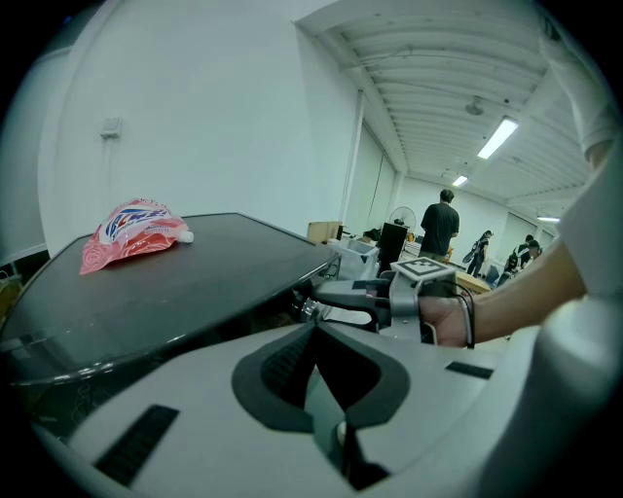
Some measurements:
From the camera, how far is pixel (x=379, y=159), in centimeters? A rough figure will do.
about 262 centimeters
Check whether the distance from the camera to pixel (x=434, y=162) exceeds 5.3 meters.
no
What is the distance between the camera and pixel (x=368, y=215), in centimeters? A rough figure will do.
about 311 centimeters
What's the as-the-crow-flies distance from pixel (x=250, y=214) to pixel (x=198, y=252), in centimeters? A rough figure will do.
about 74 centimeters
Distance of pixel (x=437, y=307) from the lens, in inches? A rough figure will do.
about 5 inches
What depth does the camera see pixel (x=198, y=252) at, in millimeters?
about 205 millimeters
